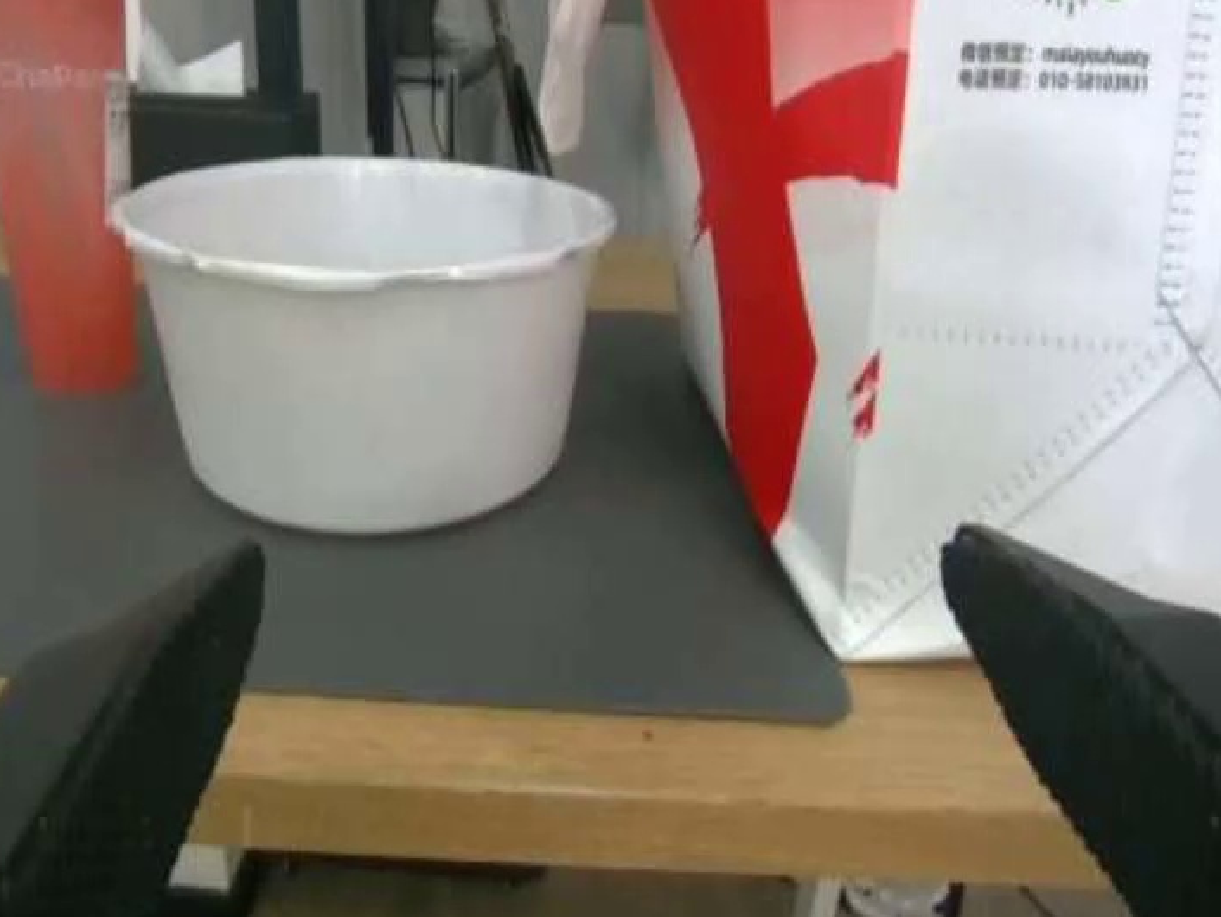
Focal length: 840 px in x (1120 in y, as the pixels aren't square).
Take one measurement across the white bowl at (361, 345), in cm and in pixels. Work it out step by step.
Actual size ~ 17.9 cm
Edges: (161, 345), (578, 345)
Size in pixels = 578 - 161 = 417 px
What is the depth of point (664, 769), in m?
0.261
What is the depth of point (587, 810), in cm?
25.3
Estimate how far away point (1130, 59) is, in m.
0.259
